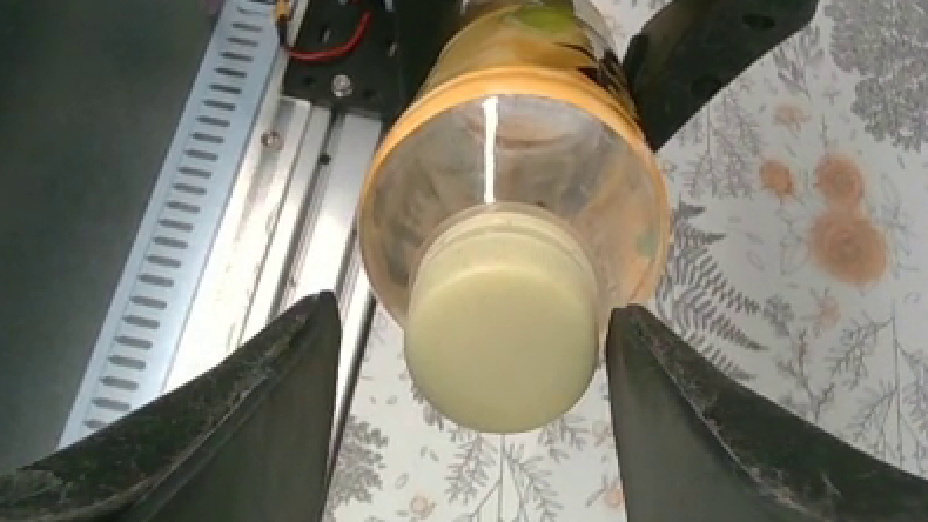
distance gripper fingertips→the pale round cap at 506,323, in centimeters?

0.7 centimeters

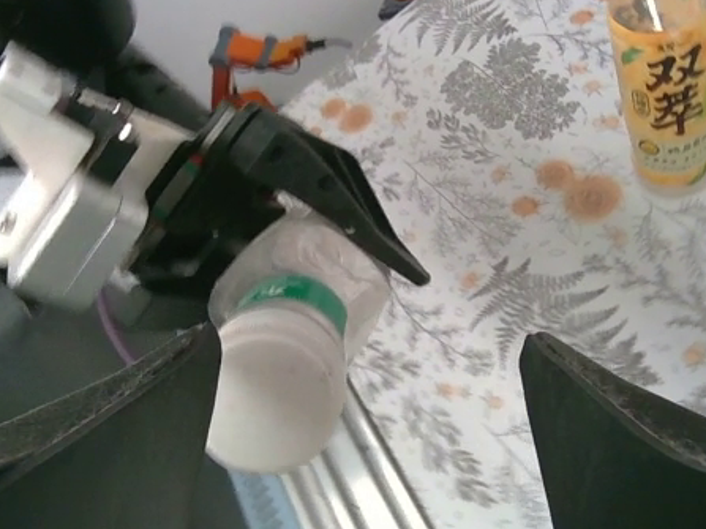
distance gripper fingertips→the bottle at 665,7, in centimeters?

30.3 centimeters

